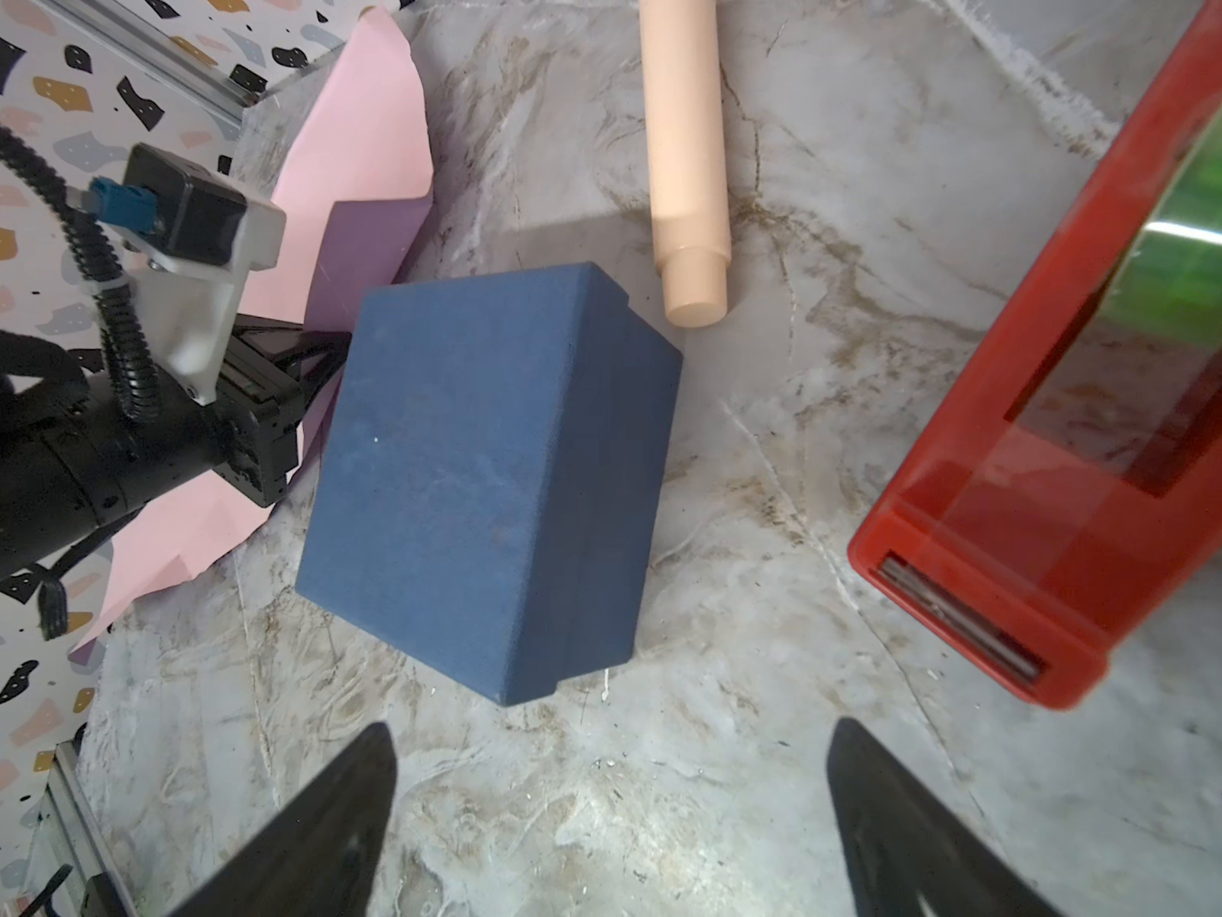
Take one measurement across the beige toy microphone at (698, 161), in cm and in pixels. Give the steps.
True size ≈ 3.1 cm
Edge pixels: (649, 165), (726, 160)
Size in pixels = √((726 − 649)² + (165 − 160)²) = 77 px
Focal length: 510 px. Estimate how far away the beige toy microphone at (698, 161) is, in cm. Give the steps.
Depth = focal length × true size / size in pixels = 510 × 3.1 / 77 = 20.5 cm
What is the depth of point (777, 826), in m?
0.172
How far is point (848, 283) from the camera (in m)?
0.191
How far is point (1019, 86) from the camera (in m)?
0.172
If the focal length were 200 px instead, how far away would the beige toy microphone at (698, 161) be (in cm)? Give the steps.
Depth = focal length × true size / size in pixels = 200 × 3.1 / 77 = 8.1 cm
